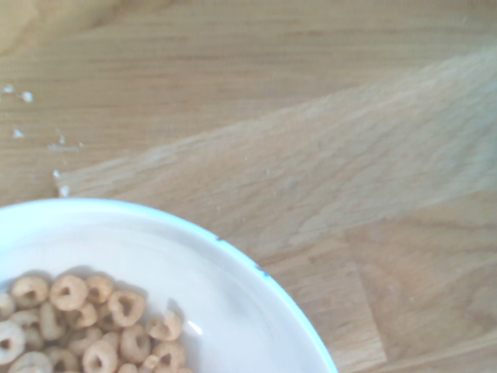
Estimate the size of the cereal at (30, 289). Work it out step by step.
Real size ≈ 1.1 cm
Endpoints: (30, 276), (30, 307)
Size in the image = 307 - 276 = 31 px
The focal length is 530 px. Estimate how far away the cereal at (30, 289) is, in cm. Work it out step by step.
Distance = focal length × real size / size in the image = 530 × 1.1 / 31 = 18.8 cm
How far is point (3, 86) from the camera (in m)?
0.204
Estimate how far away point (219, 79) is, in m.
0.202
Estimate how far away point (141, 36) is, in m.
0.204
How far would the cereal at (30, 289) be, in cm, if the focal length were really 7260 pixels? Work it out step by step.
Distance = focal length × real size / size in the image = 7260 × 1.1 / 31 = 257.6 cm
